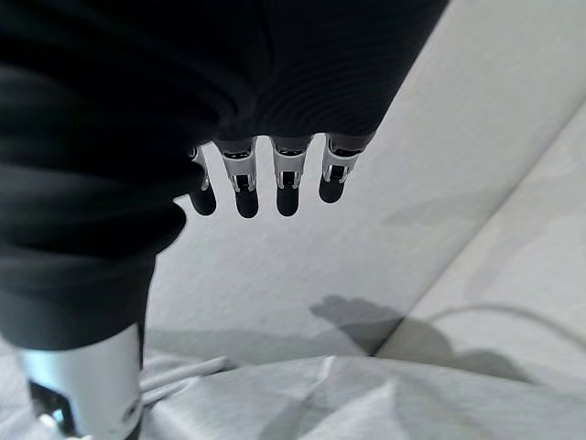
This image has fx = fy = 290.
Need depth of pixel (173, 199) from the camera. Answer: ~2.8 in.
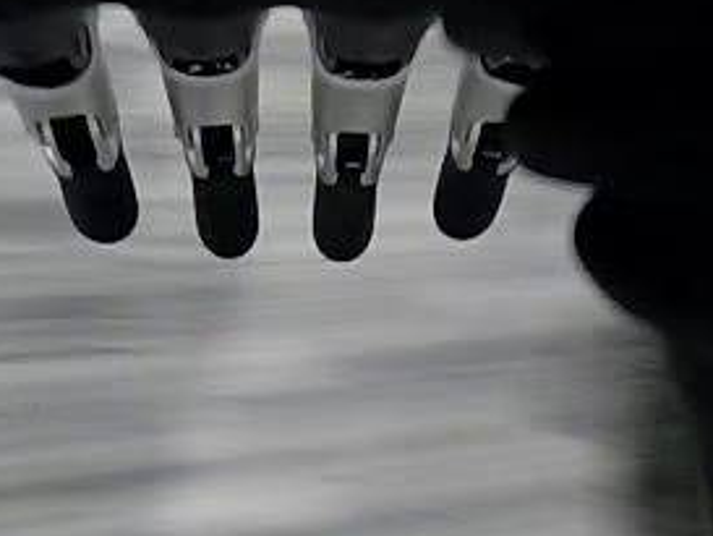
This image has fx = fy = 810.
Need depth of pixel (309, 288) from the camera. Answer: ~25.9 in.
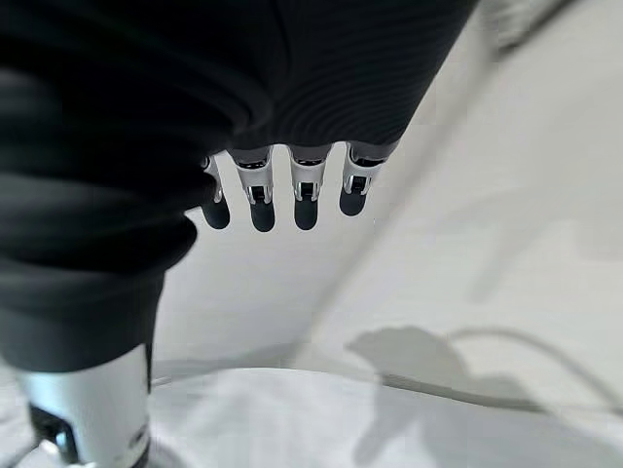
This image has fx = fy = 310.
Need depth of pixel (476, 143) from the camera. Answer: ~16.5 in.
